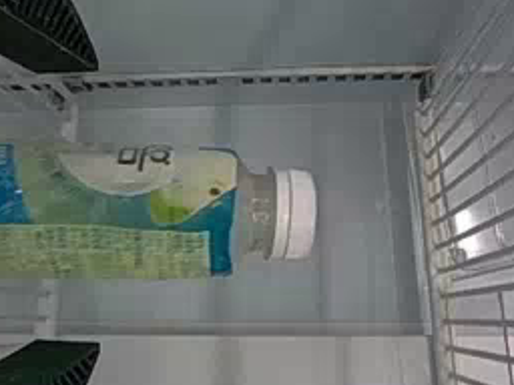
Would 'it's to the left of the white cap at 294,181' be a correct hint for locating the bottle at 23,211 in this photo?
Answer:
yes
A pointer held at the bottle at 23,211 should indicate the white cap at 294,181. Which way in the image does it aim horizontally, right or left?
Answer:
right
